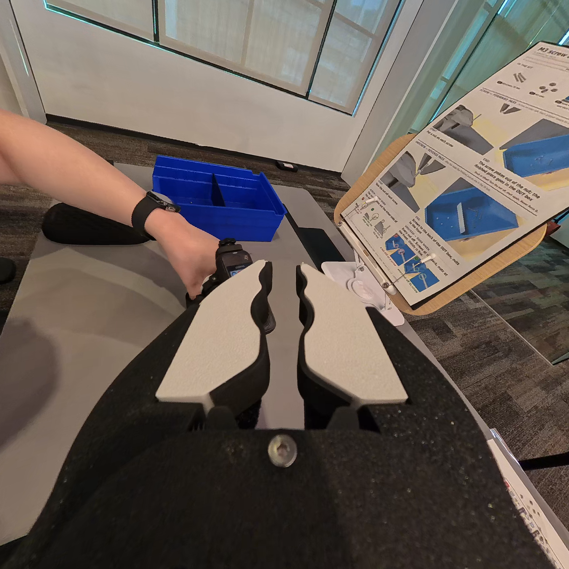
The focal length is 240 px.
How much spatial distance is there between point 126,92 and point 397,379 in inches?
121.95

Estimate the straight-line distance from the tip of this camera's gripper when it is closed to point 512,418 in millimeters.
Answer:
2084

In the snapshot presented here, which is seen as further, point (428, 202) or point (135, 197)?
point (428, 202)

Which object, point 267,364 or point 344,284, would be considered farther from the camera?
point 344,284

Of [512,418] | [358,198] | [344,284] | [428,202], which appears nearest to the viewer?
[428,202]

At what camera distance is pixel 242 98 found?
2.50 meters

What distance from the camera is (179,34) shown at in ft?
6.78

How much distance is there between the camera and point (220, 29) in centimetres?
213.8

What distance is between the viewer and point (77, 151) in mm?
312

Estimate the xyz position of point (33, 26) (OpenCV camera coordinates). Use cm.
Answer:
(-182.0, -186.9, 172.8)

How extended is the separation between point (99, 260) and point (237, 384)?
1.705 feet

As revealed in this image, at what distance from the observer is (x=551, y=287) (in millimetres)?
3293

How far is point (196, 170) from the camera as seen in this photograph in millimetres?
638

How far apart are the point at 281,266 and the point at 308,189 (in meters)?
2.60

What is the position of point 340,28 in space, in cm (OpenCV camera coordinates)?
(56.7, -261.6, 243.7)

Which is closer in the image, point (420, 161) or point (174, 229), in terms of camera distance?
point (174, 229)

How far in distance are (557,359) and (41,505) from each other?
311.1 cm

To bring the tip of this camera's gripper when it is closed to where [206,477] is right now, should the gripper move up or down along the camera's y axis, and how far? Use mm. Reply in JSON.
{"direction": "down", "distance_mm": 46}

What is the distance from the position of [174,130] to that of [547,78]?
2922mm

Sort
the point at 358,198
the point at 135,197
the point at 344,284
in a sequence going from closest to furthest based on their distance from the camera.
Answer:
the point at 135,197
the point at 358,198
the point at 344,284

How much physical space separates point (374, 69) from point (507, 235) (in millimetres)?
3517

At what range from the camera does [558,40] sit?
341.5 centimetres

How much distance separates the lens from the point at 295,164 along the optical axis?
3.28 m

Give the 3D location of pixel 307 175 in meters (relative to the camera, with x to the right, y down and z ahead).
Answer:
(0.319, -1.498, 3.275)

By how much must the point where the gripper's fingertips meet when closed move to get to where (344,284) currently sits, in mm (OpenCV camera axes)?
(158, 12, 488)

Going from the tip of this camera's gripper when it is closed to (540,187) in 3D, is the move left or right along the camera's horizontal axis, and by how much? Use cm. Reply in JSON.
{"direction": "right", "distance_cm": 35.9}

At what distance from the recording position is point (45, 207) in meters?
1.45
